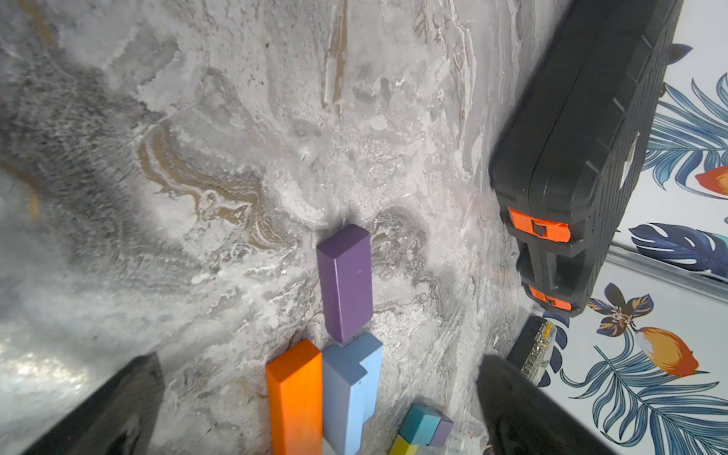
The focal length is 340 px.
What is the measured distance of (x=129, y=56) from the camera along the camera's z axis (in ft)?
0.290

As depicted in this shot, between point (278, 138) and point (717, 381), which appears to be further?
point (717, 381)

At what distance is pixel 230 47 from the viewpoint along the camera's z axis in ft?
0.362

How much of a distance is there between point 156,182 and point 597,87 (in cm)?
34.4

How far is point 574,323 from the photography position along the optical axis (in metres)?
0.872

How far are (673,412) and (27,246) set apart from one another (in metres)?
0.985

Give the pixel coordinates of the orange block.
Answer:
(296, 416)

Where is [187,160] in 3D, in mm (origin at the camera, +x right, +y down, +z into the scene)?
(-64, -23, 113)

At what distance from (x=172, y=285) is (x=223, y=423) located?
0.085 meters

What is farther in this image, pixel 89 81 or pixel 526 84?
pixel 526 84

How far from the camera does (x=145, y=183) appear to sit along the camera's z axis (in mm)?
105

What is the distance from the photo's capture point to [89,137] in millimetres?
88

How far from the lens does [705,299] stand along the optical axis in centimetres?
80.2

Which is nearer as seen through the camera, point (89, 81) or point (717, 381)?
point (89, 81)

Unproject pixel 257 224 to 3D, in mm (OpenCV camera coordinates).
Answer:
(-49, -2, 146)

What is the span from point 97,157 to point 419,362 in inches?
12.73

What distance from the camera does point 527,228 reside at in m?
0.361

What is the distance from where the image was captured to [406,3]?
173 mm
